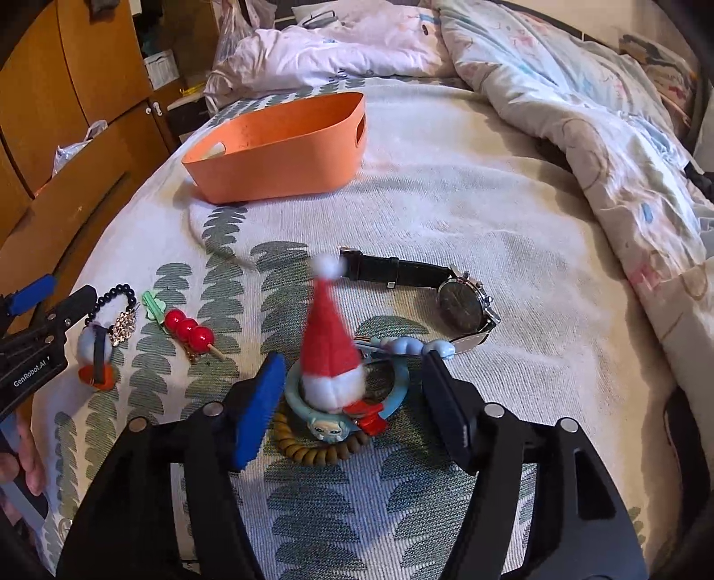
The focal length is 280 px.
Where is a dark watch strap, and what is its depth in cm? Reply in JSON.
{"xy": [370, 268], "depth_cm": 17.1}
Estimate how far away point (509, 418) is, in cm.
6.7
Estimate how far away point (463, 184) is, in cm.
23.9
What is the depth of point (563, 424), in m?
0.060
